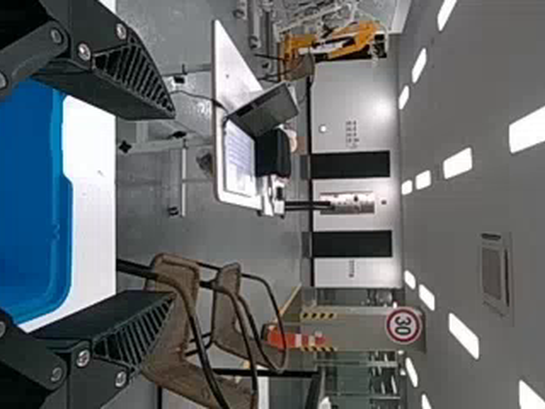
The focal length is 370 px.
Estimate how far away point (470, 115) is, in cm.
470.6
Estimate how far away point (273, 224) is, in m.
5.874
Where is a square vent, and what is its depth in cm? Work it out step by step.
Location: (494, 264)
Edges: (496, 234), (496, 312)
Apparent span = 312 - 234 = 78 px
True span ≈ 83.8 cm
Depth = focal length × true span / apparent span = 370 × 83.8 / 78 = 397.5 cm
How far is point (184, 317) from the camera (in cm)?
153.8
